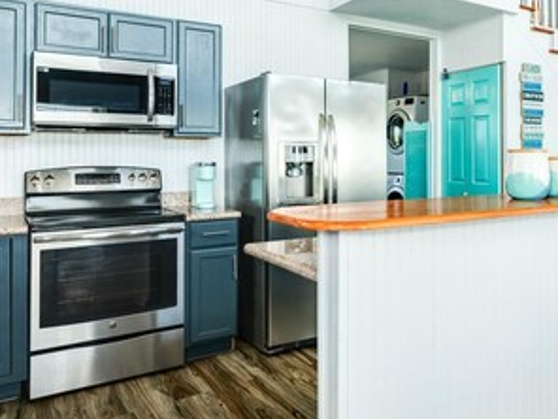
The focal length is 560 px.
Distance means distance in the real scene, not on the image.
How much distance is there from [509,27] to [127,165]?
323 cm

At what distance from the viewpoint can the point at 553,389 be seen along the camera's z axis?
1.92m

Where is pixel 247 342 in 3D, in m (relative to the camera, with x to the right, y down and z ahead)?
(-0.17, 0.89, 4.07)

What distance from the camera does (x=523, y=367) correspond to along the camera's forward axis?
185cm

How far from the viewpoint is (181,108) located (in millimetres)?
3904

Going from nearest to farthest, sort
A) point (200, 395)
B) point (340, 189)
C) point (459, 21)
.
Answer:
point (200, 395) → point (340, 189) → point (459, 21)

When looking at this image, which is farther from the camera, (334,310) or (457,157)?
(457,157)

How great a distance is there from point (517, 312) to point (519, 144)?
3.20 m

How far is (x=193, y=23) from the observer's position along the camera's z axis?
153 inches

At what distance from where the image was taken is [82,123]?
3.63m

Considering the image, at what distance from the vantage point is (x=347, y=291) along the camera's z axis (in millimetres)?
1527

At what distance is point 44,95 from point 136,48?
1.97ft

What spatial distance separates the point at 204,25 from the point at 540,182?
106 inches

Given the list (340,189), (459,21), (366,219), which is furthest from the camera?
(459,21)

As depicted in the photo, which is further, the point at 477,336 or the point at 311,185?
the point at 311,185

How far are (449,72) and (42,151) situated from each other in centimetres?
343

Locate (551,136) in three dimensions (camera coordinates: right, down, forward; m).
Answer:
(2.49, -0.65, 4.70)

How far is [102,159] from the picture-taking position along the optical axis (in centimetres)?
404

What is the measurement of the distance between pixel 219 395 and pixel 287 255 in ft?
5.33

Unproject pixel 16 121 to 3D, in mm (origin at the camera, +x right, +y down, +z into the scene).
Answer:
(-1443, -523, 3538)

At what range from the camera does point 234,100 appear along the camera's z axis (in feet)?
13.5

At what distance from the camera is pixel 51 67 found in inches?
139

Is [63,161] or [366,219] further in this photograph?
[63,161]
